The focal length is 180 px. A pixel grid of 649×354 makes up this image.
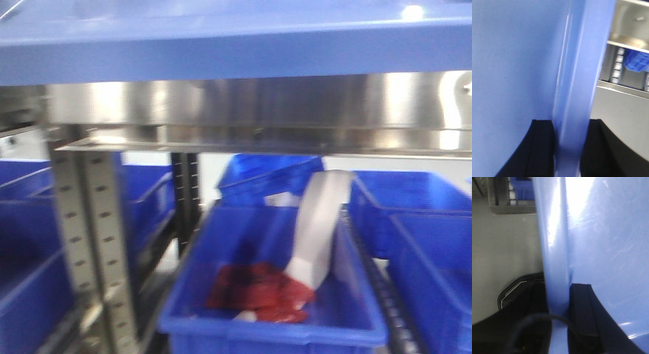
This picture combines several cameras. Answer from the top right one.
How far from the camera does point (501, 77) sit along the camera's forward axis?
0.172 meters

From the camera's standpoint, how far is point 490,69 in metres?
0.173

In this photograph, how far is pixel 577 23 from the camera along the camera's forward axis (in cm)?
9.6

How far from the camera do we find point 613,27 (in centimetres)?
20.1

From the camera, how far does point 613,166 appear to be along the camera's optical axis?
72mm

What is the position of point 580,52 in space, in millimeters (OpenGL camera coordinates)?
(10, 17, -86)

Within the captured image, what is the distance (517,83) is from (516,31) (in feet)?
0.162

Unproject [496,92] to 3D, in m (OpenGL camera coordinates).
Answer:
(-0.059, -0.004, -0.171)

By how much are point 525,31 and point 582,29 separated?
10.2 cm

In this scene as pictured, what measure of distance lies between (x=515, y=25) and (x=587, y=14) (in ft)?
0.360

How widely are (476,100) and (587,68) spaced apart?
0.125 m

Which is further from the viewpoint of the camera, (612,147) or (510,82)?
(510,82)

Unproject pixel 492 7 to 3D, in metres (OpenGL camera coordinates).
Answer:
(-0.065, 0.078, -0.176)

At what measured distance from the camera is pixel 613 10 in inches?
3.23

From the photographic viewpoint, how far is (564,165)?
0.327 ft

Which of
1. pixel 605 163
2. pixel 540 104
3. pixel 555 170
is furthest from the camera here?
pixel 540 104

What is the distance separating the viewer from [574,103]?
0.298 feet

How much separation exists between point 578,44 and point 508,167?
0.060 metres

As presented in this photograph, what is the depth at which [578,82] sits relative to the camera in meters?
0.089

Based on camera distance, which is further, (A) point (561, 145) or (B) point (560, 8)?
(B) point (560, 8)

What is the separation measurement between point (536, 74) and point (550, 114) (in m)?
0.039

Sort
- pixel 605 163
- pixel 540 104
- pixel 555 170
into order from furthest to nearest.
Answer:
1. pixel 540 104
2. pixel 555 170
3. pixel 605 163

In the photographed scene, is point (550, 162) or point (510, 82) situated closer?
point (550, 162)
